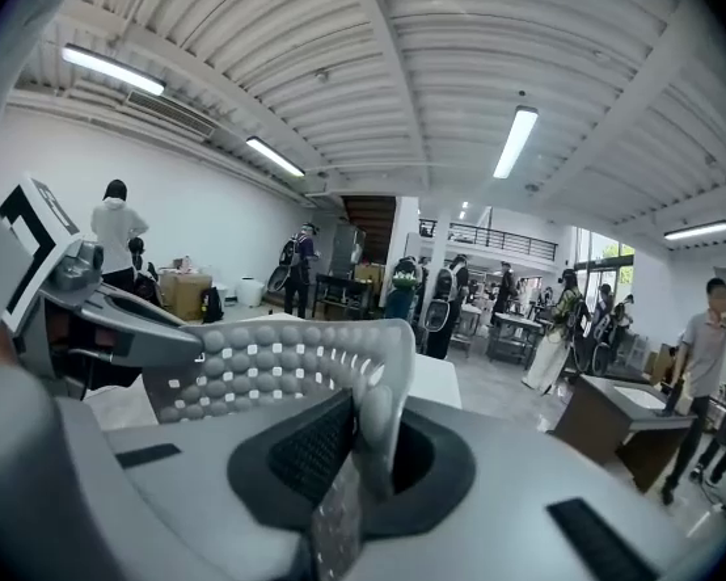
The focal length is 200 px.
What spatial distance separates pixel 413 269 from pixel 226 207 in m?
3.54

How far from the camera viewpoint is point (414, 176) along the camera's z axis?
3.22 meters

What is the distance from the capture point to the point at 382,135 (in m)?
2.23

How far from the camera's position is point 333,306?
3972mm

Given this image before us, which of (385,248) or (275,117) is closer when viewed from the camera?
(275,117)

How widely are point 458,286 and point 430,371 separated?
1.85m

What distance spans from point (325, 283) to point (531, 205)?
4.02 m

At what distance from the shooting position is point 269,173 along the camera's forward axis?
3.63 m

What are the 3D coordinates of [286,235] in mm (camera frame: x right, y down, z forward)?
(-1937, -1400, 4713)

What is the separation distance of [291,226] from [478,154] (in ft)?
14.18

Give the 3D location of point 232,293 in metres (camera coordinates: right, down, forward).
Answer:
(-2.671, 0.055, 3.604)

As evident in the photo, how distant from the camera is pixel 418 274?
2631 mm

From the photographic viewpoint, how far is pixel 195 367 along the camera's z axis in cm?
14.7

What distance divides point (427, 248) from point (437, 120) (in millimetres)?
4838

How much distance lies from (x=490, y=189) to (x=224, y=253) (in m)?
4.97

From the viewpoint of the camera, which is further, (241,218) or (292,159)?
(241,218)

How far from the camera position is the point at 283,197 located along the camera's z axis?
14.299 ft

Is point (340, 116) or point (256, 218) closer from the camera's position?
point (340, 116)

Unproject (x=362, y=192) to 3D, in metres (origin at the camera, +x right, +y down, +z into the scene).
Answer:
(-0.003, -1.991, 3.766)

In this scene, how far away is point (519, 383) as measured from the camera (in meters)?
2.29

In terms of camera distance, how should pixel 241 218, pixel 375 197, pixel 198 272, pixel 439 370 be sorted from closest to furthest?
pixel 439 370 → pixel 198 272 → pixel 241 218 → pixel 375 197

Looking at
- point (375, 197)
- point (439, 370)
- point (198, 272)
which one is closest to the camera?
point (439, 370)

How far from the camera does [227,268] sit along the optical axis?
3400 mm
